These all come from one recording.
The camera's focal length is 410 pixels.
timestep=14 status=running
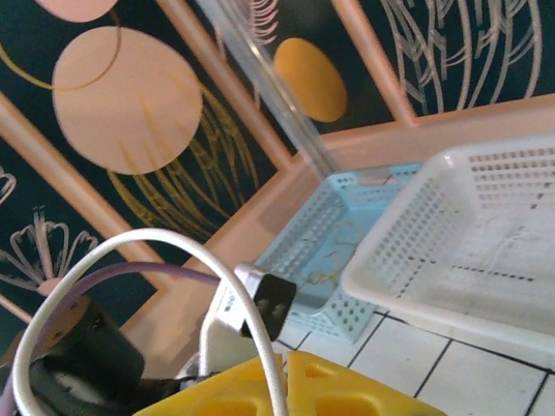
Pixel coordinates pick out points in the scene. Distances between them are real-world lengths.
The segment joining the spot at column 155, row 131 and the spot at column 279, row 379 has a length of 29.0 inches.
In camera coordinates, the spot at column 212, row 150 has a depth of 31.9 inches.
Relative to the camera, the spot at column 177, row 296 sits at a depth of 30.8 inches.
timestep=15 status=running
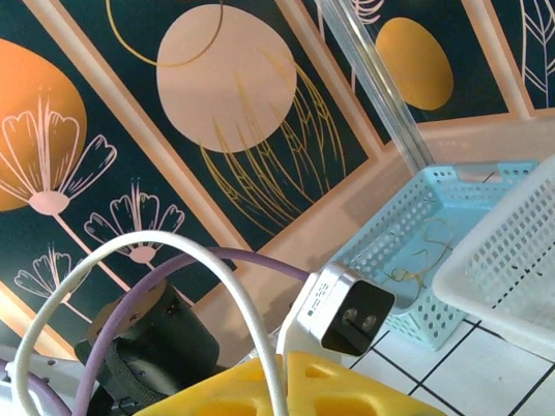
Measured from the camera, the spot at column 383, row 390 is 2.8 inches away.
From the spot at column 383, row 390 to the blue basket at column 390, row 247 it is 25.5 inches.
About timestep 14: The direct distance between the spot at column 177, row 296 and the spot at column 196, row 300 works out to 1.5 inches.
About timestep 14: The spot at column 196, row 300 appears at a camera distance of 31.5 inches.
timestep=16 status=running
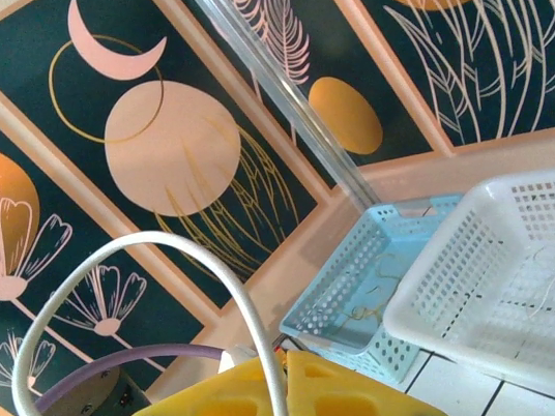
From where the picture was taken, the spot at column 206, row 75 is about 31.5 inches away.
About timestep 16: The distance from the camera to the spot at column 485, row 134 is 23.9 inches.
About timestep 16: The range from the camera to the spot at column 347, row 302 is 28.2 inches.
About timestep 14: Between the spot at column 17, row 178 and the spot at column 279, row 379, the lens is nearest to the spot at column 279, row 379.
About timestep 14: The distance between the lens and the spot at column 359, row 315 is 20.8 inches.
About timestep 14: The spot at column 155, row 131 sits 29.5 inches from the camera.
